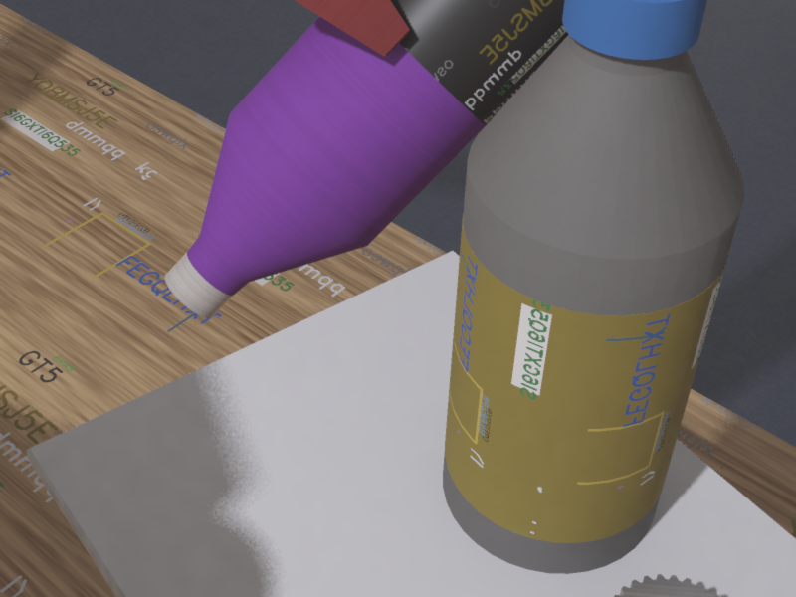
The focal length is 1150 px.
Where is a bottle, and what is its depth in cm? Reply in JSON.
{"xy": [354, 136], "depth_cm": 48.5}
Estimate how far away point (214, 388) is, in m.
0.386
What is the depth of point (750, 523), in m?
0.349
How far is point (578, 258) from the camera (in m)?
0.256
